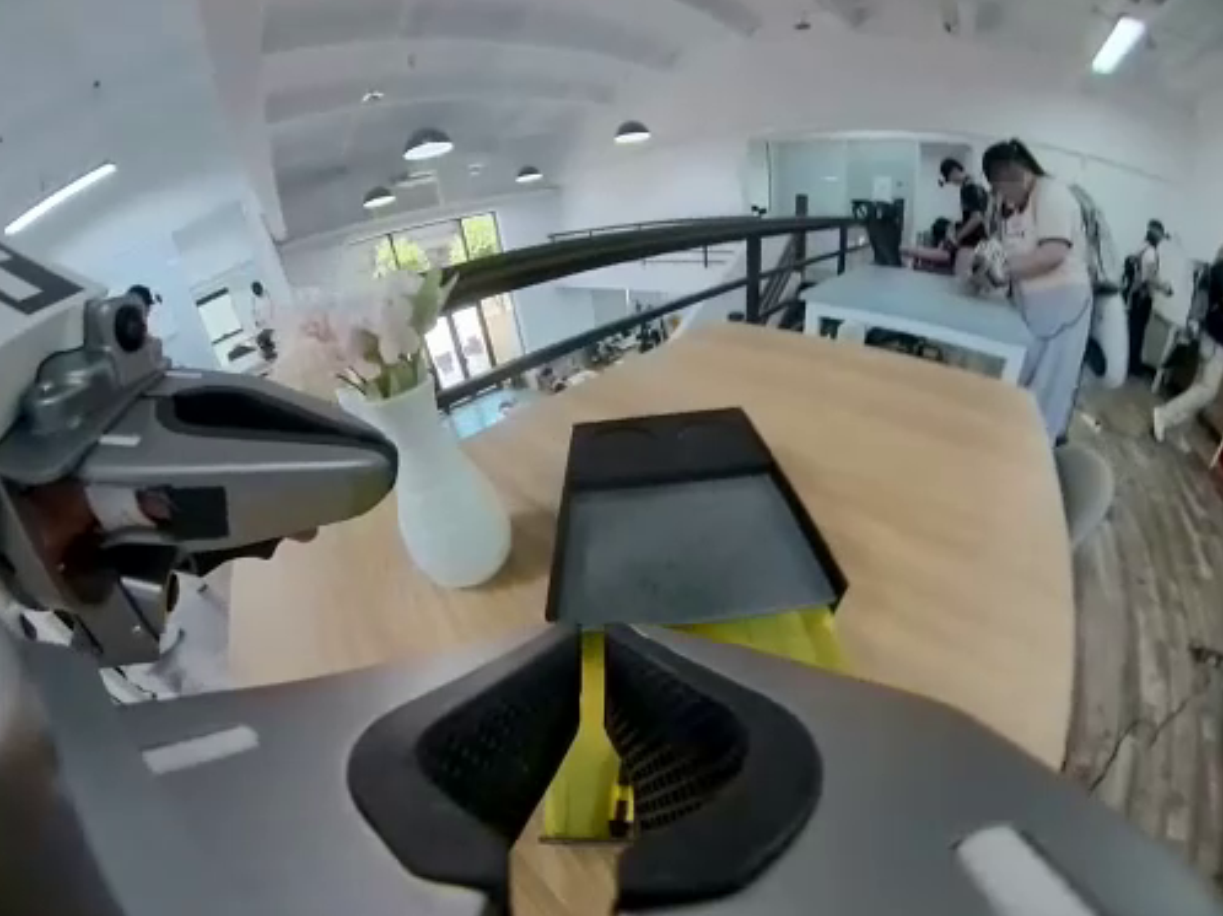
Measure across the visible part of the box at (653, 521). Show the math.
Actual size: about 20.7 cm
Edge pixels: (556, 529), (806, 509)
Size in pixels = sqrt((806 - 556)^2 + (529 - 509)^2) = 251 px
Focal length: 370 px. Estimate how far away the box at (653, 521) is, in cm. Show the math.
Depth = focal length * actual size / size in pixels = 370 * 20.7 / 251 = 30.5 cm
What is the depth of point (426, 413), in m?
0.274
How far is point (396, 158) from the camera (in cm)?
517.4
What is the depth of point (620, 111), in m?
5.264
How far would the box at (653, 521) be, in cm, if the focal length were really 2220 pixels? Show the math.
Depth = focal length * actual size / size in pixels = 2220 * 20.7 / 251 = 183.1 cm
